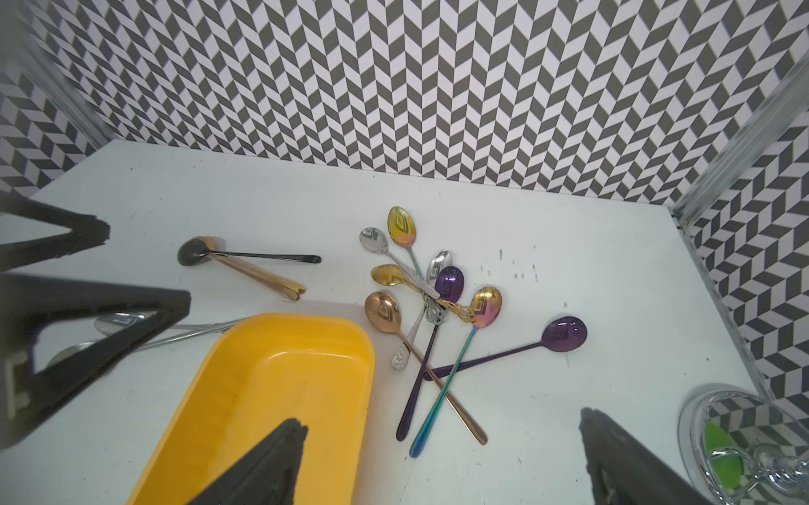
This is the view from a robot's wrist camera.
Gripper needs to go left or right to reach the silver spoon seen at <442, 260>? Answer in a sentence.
To center on the silver spoon seen at <442, 260>, the arm must translate right.
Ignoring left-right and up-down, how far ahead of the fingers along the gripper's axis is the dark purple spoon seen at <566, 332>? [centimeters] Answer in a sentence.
Measured along the approach axis, the fingertips are short of the dark purple spoon seen at <566, 332> by 22.5 cm.
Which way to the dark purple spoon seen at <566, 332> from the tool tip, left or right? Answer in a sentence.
From the hand's current position, the dark purple spoon seen at <566, 332> is to the right.
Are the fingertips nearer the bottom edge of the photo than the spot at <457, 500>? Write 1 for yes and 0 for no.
0.
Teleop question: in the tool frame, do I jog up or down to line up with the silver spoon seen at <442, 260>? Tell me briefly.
Go down.
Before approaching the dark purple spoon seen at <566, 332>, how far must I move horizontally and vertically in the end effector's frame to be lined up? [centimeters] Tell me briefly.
Shift 17.9 cm to the right and 14.8 cm down.
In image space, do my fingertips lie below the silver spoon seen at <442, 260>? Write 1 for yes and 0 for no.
1.
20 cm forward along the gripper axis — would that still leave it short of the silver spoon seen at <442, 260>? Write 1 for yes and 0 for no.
1
